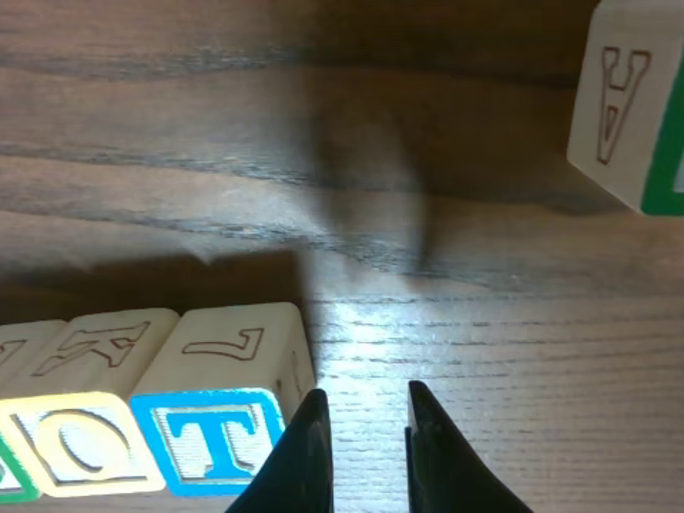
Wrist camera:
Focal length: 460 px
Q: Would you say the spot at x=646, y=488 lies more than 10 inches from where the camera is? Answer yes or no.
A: No.
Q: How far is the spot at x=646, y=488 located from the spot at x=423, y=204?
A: 4.5 inches.
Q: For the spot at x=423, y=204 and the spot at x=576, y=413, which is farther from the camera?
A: The spot at x=576, y=413.
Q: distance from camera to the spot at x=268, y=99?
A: 3.7 inches.
